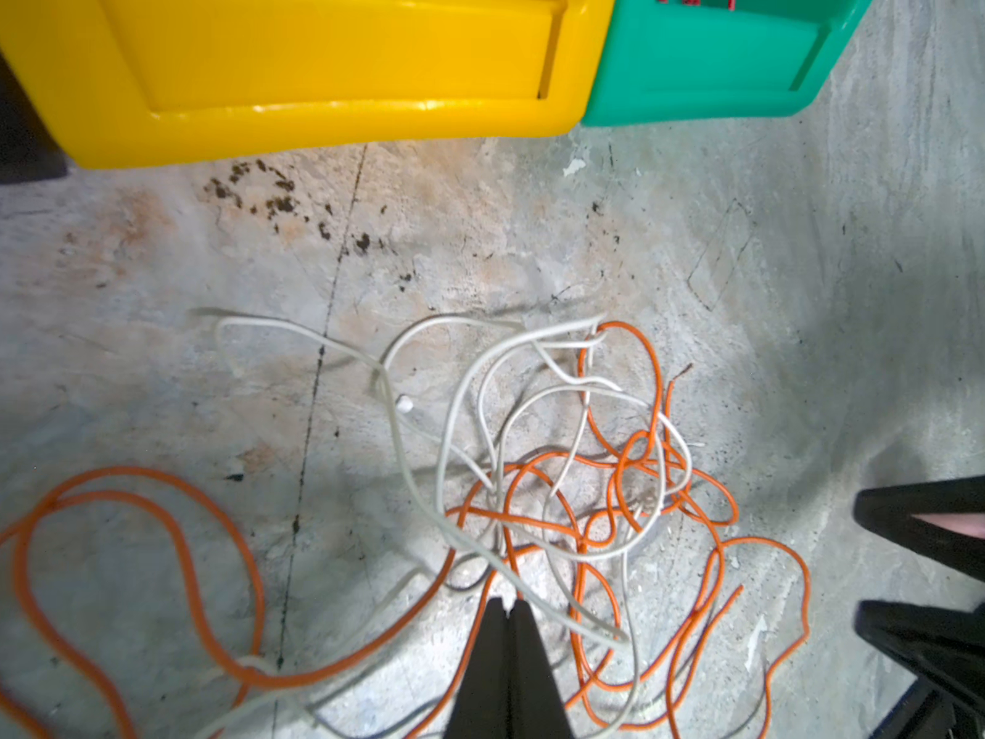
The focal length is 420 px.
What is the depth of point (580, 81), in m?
0.113
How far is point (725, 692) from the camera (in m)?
0.175
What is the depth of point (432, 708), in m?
0.124
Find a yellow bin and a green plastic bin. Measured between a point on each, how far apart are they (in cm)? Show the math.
Yellow bin: at (155, 82), depth ≈ 7.4 cm
Green plastic bin: at (689, 61), depth ≈ 12.9 cm
Difference in the image plane ≈ 12.8 cm
Depth difference = 12.9 − 7.4 = 5.5 cm
Distance = √(difference in the image plane² + depth difference²) = √(12.8² + 5.5²) = 13.9 cm
